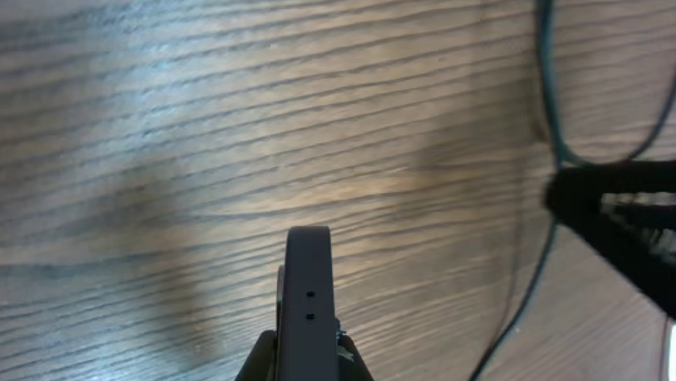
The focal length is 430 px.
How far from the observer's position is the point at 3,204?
0.460ft

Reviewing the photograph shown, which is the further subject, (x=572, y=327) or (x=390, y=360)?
(x=572, y=327)

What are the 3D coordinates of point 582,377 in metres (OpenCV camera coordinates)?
(0.226, 0.174, 0.400)

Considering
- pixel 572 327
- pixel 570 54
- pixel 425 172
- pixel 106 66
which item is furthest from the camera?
pixel 572 327

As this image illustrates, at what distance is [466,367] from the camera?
0.302 meters

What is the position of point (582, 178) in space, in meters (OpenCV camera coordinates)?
(0.093, -0.005, 0.167)

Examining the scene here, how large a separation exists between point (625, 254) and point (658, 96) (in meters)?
0.278

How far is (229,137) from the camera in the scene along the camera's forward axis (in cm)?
17.8

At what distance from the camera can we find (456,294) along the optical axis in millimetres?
277

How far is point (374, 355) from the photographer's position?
25.1 centimetres

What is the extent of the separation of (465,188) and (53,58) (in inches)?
8.46

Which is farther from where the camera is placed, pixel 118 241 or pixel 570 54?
pixel 570 54

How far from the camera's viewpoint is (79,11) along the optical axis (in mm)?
141

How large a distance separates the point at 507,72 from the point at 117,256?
0.230 meters

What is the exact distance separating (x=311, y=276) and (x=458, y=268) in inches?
7.89

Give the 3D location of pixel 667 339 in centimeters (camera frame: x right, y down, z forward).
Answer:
(36.7, 16.7, 48.8)

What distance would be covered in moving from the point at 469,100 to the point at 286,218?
0.125m

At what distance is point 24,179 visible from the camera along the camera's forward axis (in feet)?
0.466

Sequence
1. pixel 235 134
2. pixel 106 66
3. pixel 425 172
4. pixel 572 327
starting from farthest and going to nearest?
pixel 572 327 > pixel 425 172 > pixel 235 134 > pixel 106 66

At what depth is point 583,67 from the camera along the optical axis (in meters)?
0.295

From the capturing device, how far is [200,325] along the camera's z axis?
18.8 cm

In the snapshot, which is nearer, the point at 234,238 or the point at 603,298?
the point at 234,238

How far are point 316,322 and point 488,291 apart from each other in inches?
9.55
